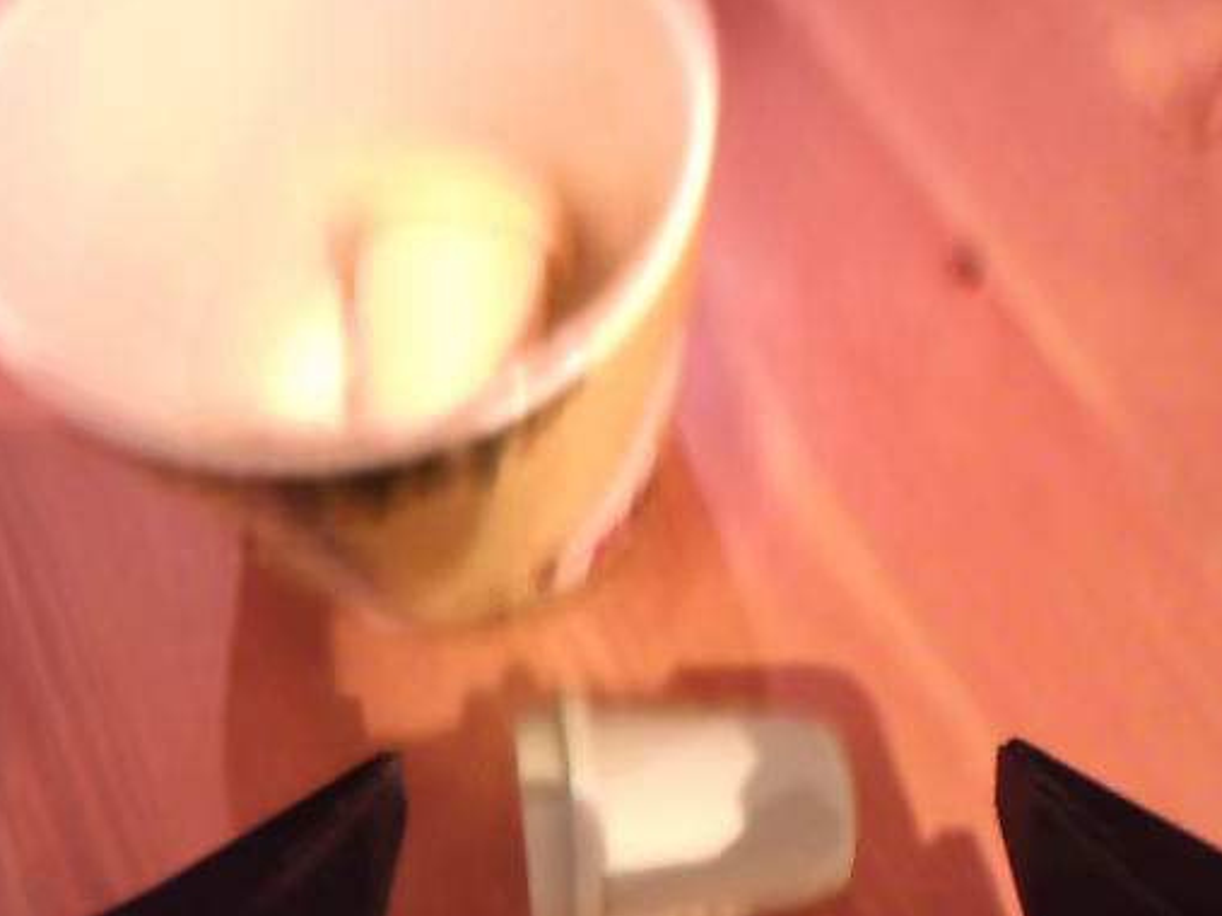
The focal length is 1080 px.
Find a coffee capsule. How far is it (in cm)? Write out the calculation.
Pixel: (683, 825)
Edge pixels: (524, 844), (855, 813)
Apparent size = √((855 − 524)² + (844 − 813)²) = 332 px
Actual size ≈ 4.5 cm
Depth = focal length × actual size / apparent size = 1080 × 4.5 / 332 = 14.6 cm
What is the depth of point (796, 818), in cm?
14.5
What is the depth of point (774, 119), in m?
0.21
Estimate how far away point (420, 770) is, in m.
0.17
